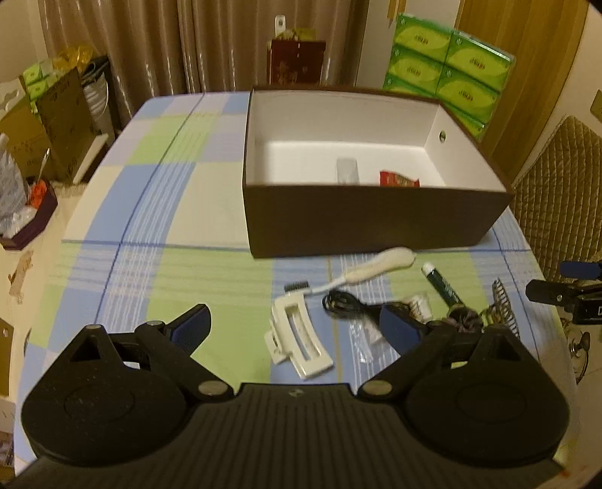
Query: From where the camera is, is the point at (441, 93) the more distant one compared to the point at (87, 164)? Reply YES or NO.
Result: NO
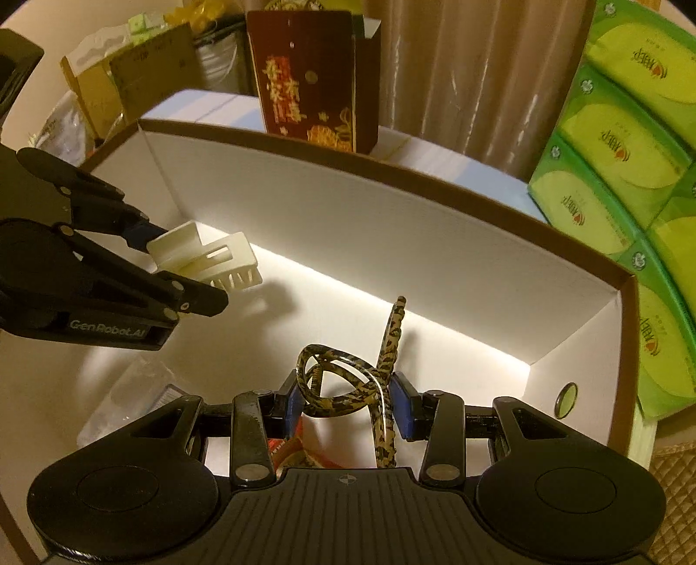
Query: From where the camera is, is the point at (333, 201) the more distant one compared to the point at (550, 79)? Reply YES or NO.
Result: NO
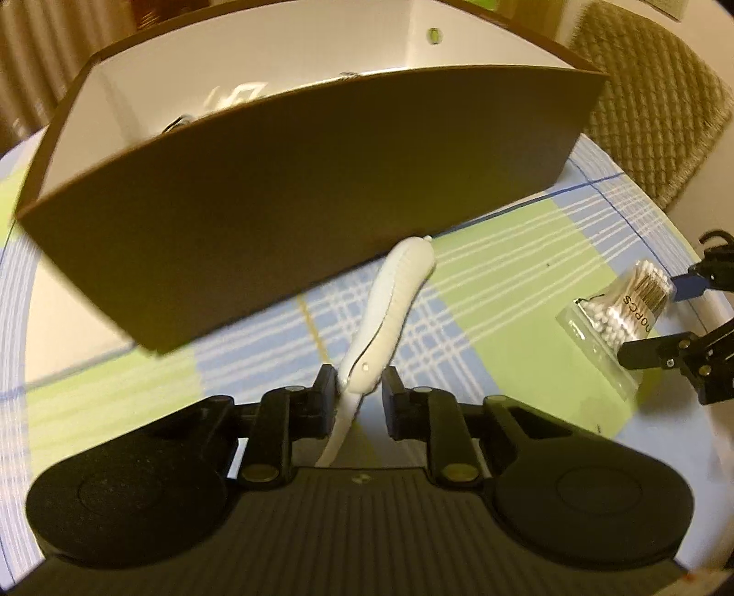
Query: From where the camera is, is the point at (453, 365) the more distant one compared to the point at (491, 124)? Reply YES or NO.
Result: YES
